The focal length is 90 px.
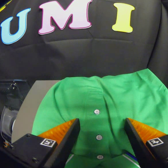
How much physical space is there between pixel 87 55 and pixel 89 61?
0.052 metres

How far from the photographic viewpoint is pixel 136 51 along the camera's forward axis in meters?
0.583

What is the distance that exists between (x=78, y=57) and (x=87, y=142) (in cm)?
60.4

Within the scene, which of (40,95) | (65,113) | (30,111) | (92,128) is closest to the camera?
(92,128)

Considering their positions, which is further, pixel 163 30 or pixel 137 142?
pixel 163 30

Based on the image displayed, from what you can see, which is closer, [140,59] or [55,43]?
[55,43]

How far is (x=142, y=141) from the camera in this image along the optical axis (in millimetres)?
66

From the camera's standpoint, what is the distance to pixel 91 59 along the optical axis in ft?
2.116

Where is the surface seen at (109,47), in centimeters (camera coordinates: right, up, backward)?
(16.8, 29.0, -58.5)

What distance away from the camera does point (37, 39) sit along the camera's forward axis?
19.89 inches

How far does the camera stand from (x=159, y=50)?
0.496 metres

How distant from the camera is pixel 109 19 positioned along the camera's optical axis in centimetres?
44.6

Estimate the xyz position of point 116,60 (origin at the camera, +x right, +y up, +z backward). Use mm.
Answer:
(239, 204, -652)

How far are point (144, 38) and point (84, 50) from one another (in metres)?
0.457

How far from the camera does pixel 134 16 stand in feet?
1.307

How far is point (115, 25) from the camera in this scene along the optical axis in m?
0.474

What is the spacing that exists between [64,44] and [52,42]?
0.089 m
